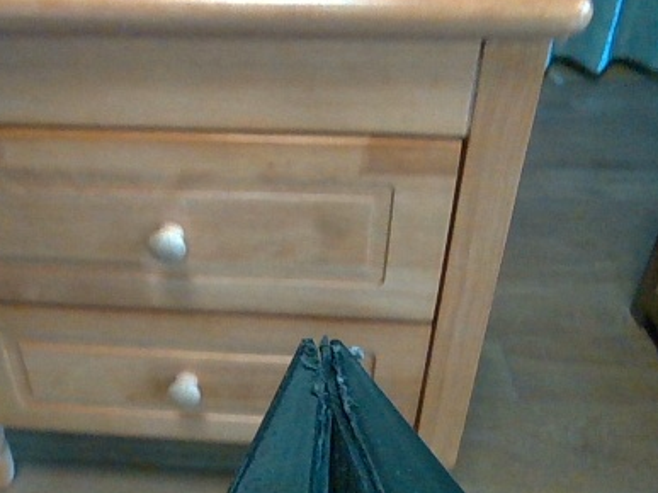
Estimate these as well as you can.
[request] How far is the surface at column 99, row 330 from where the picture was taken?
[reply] Around 50.9 centimeters.
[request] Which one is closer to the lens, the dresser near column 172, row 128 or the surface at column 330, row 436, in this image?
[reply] Should be the surface at column 330, row 436.
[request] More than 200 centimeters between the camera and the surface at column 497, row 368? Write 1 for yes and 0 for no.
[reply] 0
